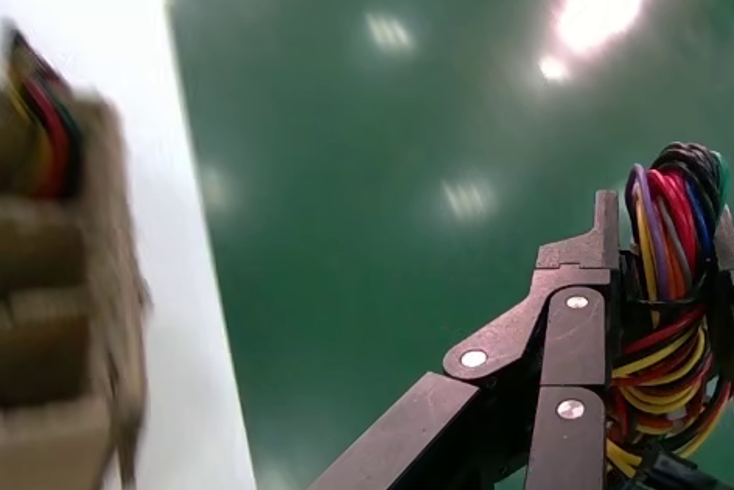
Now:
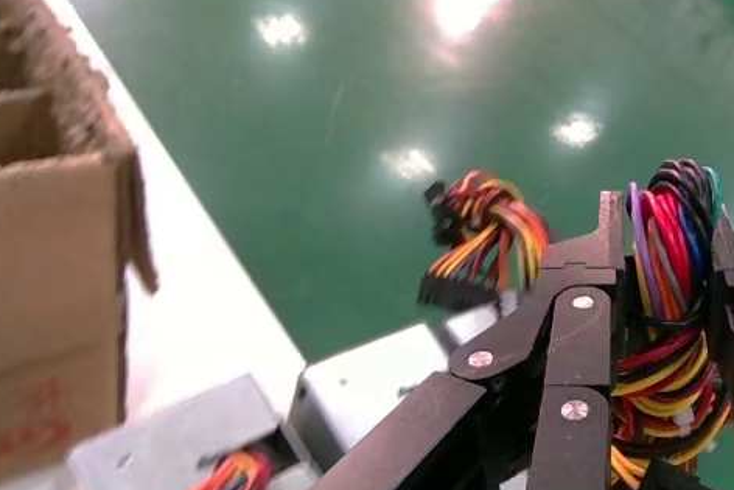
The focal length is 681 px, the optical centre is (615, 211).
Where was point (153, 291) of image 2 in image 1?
[130, 472]
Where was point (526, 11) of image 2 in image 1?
[615, 93]
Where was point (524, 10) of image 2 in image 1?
[614, 91]
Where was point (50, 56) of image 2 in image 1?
[109, 236]
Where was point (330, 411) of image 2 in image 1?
out of view
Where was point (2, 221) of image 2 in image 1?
out of view
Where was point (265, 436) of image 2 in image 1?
out of view
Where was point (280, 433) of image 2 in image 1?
out of view
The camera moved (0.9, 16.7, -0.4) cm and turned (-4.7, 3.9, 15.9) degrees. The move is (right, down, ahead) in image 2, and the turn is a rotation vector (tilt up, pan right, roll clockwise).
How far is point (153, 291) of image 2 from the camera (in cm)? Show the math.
Match in image 1: (130, 472)
Lens distortion: small
With the camera's turn undone = (130, 472) rotated by (4.7, -3.9, -15.9) degrees = (162, 550)
Disparity in y = 550 − 291 = 259 px
Pixels from centre = 550 − 211 = 339 px
Depth = (focal length × move down − pixels from centre × move ahead) / disparity = (681 × 16.7 − 339 × (-0.4)) / 259 = (11372.7 − (-135.6)) / 259 = 11508.3 / 259 = 44.4 cm
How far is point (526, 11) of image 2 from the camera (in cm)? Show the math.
Match in image 1: (615, 93)
Lens distortion: small
With the camera's turn undone = (615, 93) rotated by (4.7, -3.9, -15.9) degrees = (528, 46)
Disparity in y = 46 − 11 = 35 px
Pixels from centre = 46 − 211 = -165 px
Depth = (focal length × move down − pixels from centre × move ahead) / disparity = (681 × 16.7 − (-165) × (-0.4)) / 35 = (11372.7 − 66) / 35 = 11306.7 / 35 = 323.0 cm
